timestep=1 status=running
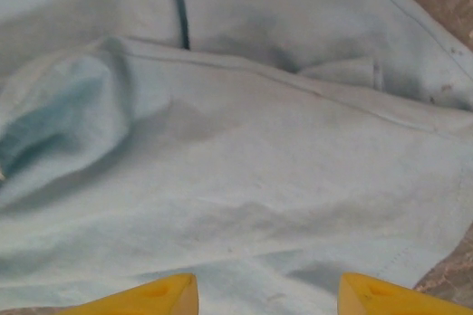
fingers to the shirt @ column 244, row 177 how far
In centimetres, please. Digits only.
6.7
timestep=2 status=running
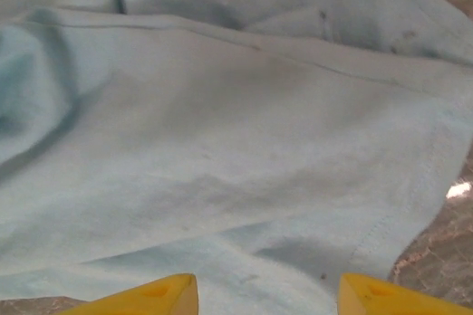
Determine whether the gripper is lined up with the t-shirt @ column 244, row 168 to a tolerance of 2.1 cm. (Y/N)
Y
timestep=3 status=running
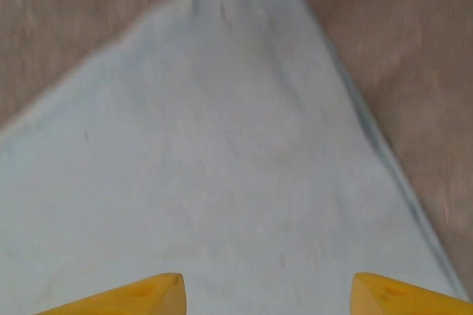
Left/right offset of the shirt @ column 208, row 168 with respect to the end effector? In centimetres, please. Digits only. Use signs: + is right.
-3.0
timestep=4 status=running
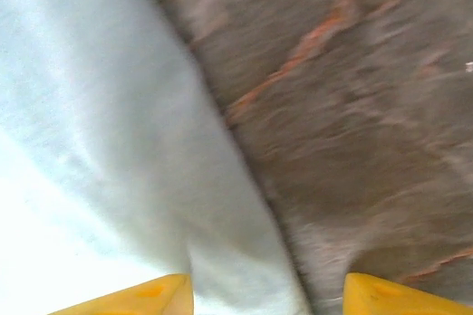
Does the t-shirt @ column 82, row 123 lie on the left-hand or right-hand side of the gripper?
left
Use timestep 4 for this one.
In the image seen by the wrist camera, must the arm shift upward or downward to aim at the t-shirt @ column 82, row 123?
up
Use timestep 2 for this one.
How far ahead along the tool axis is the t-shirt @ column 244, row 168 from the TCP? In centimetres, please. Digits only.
5.9
